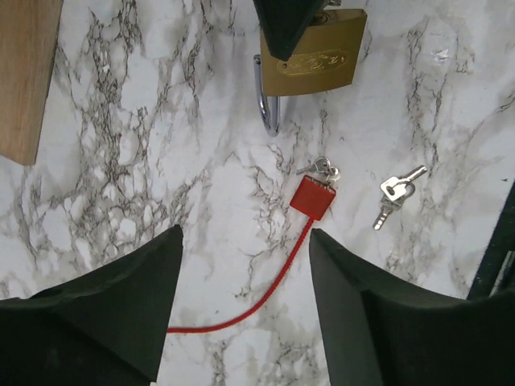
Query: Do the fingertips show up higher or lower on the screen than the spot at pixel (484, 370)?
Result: higher
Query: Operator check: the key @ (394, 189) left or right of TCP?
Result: right
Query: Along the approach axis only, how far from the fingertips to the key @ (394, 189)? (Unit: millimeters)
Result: 109
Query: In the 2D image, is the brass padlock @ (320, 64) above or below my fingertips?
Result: above
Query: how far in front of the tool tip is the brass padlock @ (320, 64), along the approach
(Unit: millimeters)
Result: 120
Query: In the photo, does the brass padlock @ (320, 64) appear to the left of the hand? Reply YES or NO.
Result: NO
